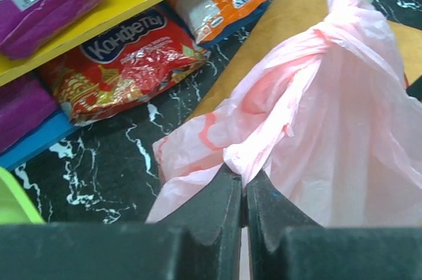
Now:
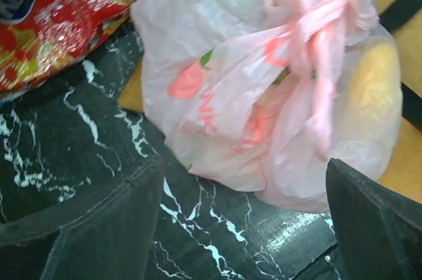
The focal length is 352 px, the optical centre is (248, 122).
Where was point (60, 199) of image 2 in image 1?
[104, 221]
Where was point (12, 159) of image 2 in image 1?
[69, 179]
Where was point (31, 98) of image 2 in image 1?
[98, 128]
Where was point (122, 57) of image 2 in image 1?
[181, 104]
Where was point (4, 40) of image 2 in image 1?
[92, 74]
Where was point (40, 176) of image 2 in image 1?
[90, 197]
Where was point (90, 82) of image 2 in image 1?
[151, 120]
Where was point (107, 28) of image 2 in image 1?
[175, 77]
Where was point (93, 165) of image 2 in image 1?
[141, 192]
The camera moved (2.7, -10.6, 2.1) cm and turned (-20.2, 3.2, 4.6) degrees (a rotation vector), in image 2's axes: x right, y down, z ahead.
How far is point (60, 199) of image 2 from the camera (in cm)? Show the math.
Same point in image 1: (104, 221)
Lens distortion: small
With the camera's turn undone = (104, 221) rotated by (20.2, -3.2, -4.6) degrees = (90, 107)
Shift in y = 107 - 199 = -92 px
Pixels from centre = 107 - 122 = -15 px
Depth = (focal length · move down - pixels from centre · move ahead) / shift = (352 · (-10.6) - (-15) · 2.1) / (-92) = (-3731.2 - (-31.5)) / (-92) = -3699.7 / (-92) = 40.2 cm
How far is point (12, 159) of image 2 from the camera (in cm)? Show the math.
Same point in image 1: (69, 179)
Lens distortion: small
With the camera's turn undone = (69, 179) rotated by (20.2, -3.2, -4.6) degrees = (44, 69)
Shift in y = 69 - 159 = -90 px
Pixels from centre = 69 - 122 = -53 px
Depth = (focal length · move down - pixels from centre · move ahead) / shift = (352 · (-10.6) - (-53) · 2.1) / (-90) = (-3731.2 - (-111.3)) / (-90) = -3619.9 / (-90) = 40.2 cm
